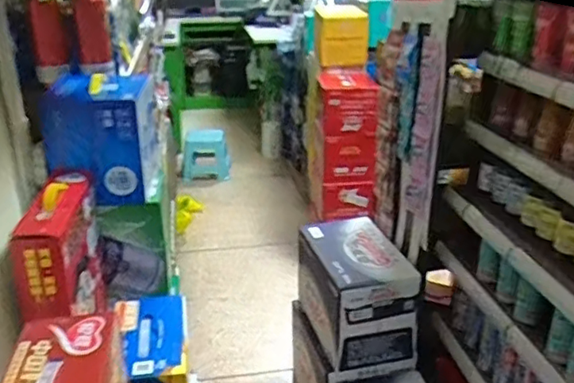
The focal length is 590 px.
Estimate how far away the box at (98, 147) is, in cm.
110.0
